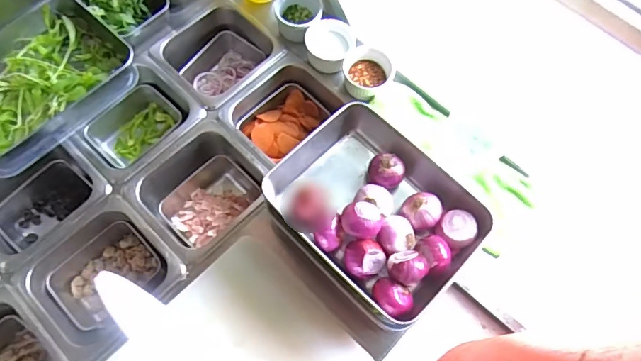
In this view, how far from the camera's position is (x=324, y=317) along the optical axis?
598mm

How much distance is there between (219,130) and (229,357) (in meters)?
0.320

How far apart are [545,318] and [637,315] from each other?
9.39 inches

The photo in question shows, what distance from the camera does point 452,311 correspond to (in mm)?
1424

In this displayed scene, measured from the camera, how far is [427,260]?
0.550 metres

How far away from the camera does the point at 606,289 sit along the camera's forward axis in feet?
3.708

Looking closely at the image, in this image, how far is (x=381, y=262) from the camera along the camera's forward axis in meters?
0.556

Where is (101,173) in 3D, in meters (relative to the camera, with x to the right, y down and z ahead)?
(-0.318, -0.010, 0.666)

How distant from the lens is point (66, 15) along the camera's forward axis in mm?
742

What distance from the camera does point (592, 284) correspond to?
1160mm

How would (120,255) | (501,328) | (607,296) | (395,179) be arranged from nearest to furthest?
1. (395,179)
2. (120,255)
3. (607,296)
4. (501,328)

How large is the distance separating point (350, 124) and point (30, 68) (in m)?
0.500

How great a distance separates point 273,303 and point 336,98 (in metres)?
0.344

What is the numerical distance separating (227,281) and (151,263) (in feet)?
0.548

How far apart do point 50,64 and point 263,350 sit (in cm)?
54.4

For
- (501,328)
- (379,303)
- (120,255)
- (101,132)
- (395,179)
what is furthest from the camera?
(501,328)

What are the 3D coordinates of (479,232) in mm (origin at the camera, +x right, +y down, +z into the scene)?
(200, 66, 576)

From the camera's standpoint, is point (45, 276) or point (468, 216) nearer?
point (468, 216)

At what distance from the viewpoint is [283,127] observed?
29.77 inches

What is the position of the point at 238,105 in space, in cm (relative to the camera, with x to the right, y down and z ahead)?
(-13.2, -12.1, 73.7)

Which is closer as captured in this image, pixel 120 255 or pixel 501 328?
pixel 120 255

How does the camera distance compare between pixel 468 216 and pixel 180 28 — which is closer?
pixel 468 216

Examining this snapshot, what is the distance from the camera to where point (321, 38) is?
0.731m
